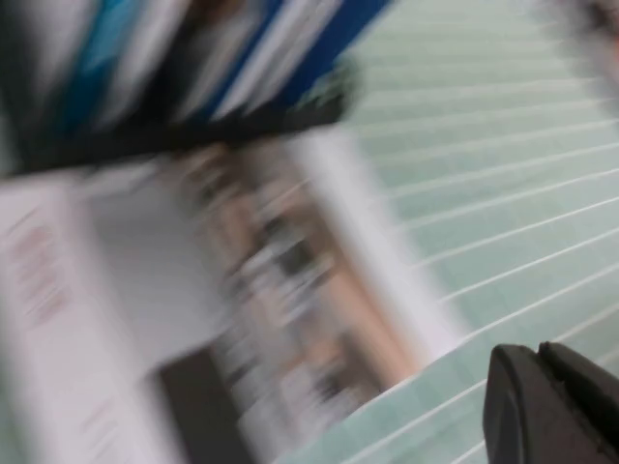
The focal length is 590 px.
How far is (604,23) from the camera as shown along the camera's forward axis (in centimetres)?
92.4

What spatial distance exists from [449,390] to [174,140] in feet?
0.841

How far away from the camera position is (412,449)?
0.373 m

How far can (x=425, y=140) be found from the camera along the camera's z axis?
57.5cm

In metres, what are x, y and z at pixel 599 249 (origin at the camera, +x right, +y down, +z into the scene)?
(0.287, 0.012, 0.594)

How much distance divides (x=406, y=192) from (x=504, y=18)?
15.86 inches

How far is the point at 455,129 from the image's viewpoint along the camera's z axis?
1.989ft

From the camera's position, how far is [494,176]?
0.590 meters

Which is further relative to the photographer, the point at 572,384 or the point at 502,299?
the point at 502,299

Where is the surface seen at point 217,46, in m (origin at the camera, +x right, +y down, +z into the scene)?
(-0.062, -0.126, 0.388)

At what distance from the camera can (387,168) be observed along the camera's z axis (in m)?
0.528

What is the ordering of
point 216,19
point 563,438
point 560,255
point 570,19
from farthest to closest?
point 570,19, point 560,255, point 216,19, point 563,438

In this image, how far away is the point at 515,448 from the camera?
9.7cm

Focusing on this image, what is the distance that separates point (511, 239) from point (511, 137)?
15.0 cm

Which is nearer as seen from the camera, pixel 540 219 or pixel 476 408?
pixel 476 408

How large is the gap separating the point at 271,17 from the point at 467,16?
18.10 inches

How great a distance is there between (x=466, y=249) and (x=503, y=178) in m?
0.123

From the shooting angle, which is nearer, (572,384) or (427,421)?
(572,384)

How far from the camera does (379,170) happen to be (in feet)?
1.709

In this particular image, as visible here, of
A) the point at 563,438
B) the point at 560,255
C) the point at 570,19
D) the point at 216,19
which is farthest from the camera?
the point at 570,19

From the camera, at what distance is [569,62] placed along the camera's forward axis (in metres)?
0.804

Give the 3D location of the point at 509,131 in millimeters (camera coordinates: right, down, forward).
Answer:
(216, -116, 647)

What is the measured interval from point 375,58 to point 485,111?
13.7 cm
